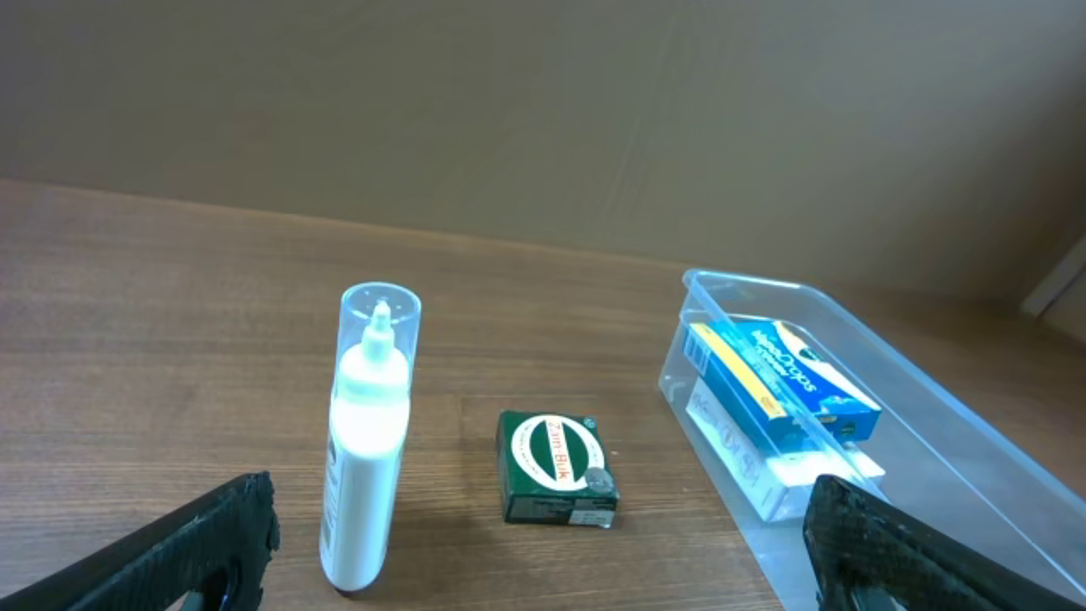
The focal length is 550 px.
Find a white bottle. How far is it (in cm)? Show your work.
Position in the image: (382, 308)
Opposite edges: (330, 433), (403, 441)
Apparent size = sqrt((403 - 330)**2 + (441 - 433)**2) = 73 px
True size ~ 2.7 cm
Distance from the camera = focal length * true size / apparent size = 550 * 2.7 / 73 = 20.3 cm
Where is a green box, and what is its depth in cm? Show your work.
Position in the image: (560, 491)
Opposite edges: (499, 466), (609, 472)
Apparent size = sqrt((609 - 499)**2 + (472 - 466)**2) = 110 px
True size ~ 6.3 cm
Distance from the camera = focal length * true size / apparent size = 550 * 6.3 / 110 = 31.5 cm
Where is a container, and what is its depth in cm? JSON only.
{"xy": [962, 481], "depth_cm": 32.0}
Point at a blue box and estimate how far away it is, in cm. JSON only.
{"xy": [845, 409], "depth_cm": 33.7}
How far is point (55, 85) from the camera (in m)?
0.460
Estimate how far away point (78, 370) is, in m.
0.323
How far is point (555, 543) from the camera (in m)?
0.297
